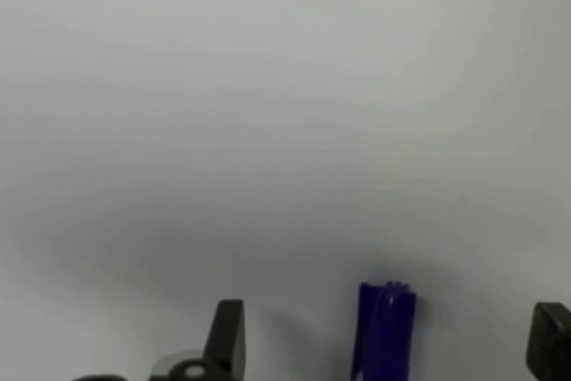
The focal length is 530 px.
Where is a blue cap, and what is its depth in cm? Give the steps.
Position in the image: (385, 301)
Edges: (355, 337), (410, 342)
Apparent size = √((410 - 355)² + (342 - 337)²) = 55 px
Physical size ≈ 1.9 cm
Distance = focal length · physical size / apparent size = 530 · 1.9 / 55 = 18.3 cm
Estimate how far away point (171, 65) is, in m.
0.16
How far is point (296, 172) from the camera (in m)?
0.17
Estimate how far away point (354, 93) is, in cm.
16.2
